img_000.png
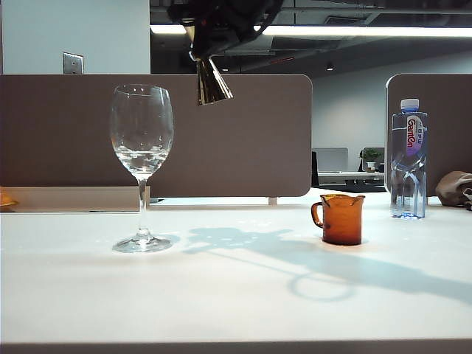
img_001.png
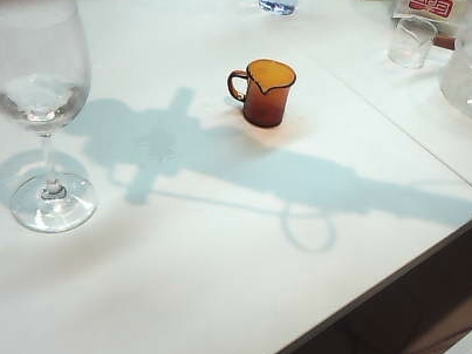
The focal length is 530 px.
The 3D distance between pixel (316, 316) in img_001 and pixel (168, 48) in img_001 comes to 43.5 centimeters.
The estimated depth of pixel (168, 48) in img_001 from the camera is 73.9 centimeters.
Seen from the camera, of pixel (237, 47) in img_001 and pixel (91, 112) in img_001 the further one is pixel (237, 47) in img_001.
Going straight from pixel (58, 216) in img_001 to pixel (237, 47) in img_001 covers 37.9 centimeters.
